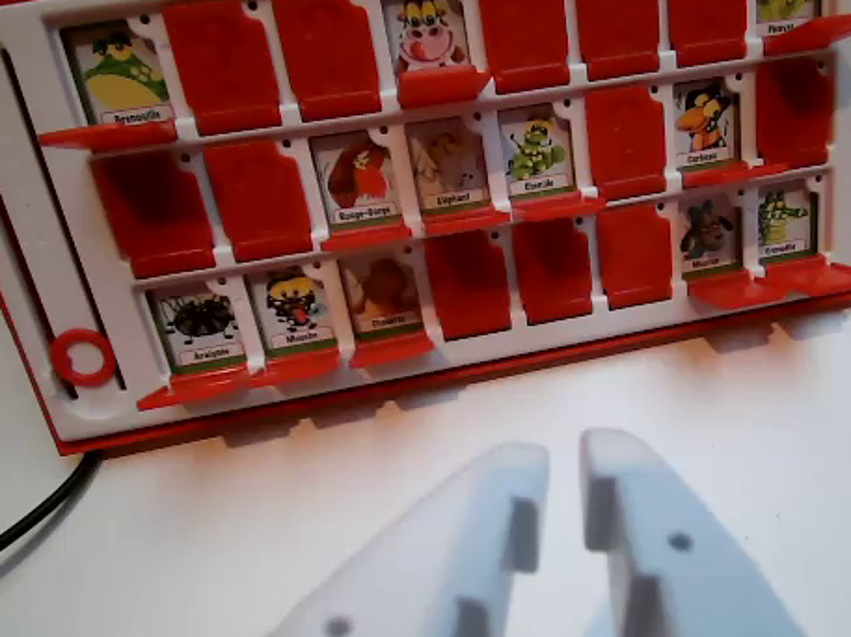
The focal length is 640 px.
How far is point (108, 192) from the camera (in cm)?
20.0
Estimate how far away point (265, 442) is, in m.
0.24
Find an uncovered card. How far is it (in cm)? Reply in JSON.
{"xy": [358, 177], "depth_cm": 21.9}
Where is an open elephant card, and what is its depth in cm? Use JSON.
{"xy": [447, 166], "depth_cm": 22.3}
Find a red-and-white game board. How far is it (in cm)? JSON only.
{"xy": [19, 241], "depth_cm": 20.2}
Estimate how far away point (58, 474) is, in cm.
22.9
